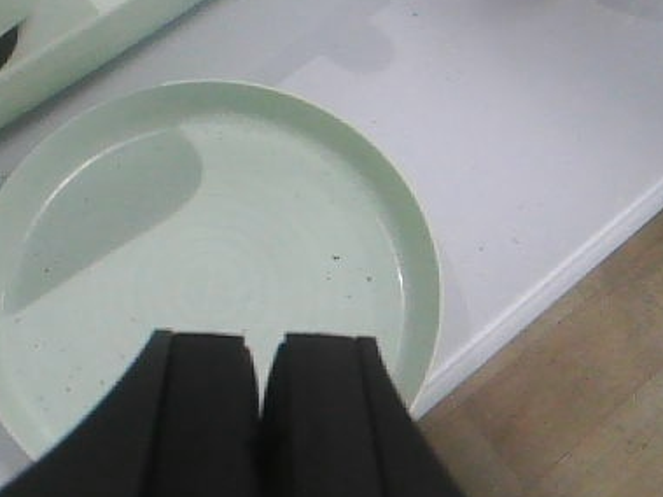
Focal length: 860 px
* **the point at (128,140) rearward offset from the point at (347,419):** 0.272 meters
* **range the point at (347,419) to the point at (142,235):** 0.270 meters
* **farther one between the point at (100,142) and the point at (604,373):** the point at (604,373)
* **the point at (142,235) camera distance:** 0.353 meters
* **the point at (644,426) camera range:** 1.201 meters
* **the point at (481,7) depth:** 0.434 meters
